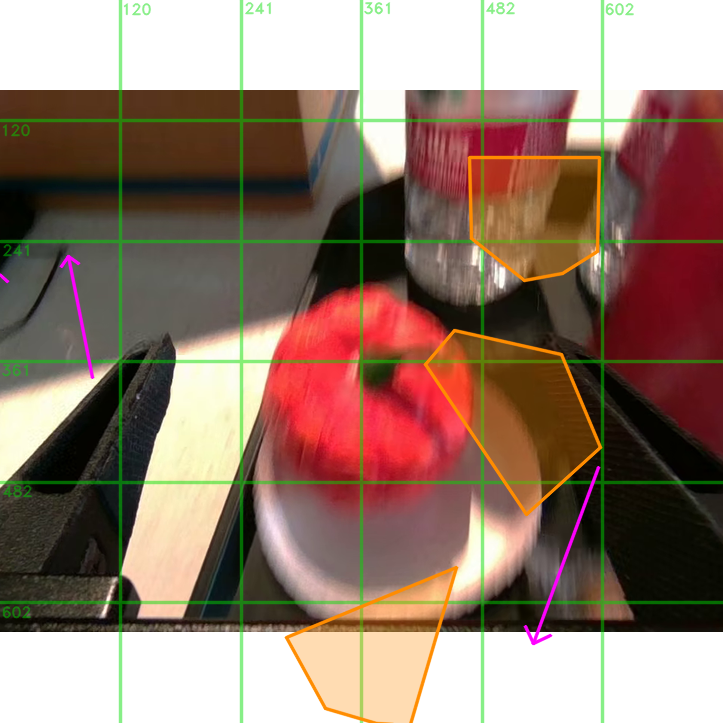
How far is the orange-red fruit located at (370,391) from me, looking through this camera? Looking through the camera, the orange-red fruit located at (370,391) is about 6.4 inches away.
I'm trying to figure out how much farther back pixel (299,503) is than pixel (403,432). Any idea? Taking pixel (403,432) as the reference, pixel (299,503) is farther away by 1.4 inches.
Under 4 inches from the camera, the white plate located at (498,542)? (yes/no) no
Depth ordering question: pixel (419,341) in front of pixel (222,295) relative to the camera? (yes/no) yes
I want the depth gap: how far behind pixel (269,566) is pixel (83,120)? The depth gap between pixel (269,566) and the farther pixel (83,120) is 3.5 inches.
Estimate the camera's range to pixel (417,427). Pixel (417,427) has a depth from the camera of 6.2 inches.
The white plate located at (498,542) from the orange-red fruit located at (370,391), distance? A string stretched from the white plate located at (498,542) to the orange-red fruit located at (370,391) would measure 3.0 inches.
